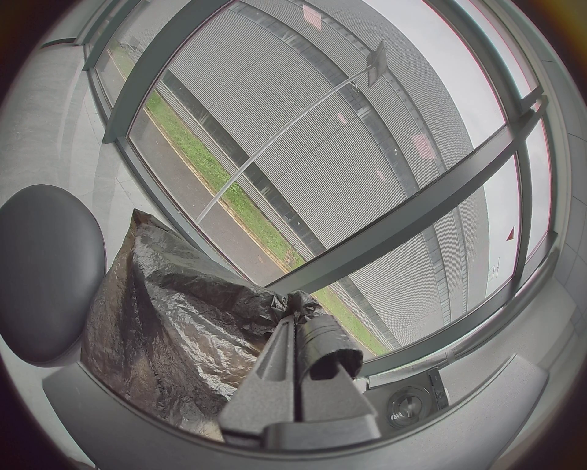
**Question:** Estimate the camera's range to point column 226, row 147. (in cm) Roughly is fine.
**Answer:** around 63 cm

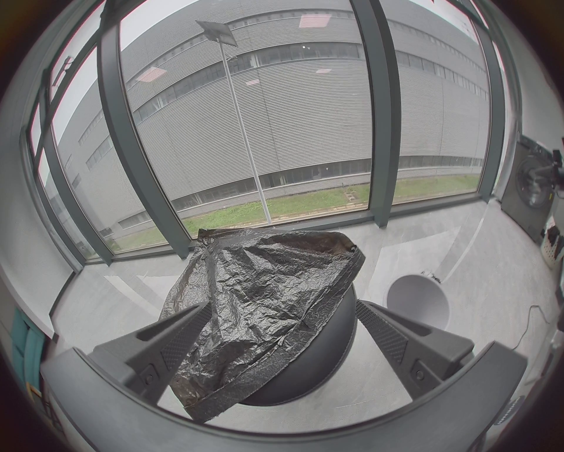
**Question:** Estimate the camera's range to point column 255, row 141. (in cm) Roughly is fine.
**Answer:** around 75 cm

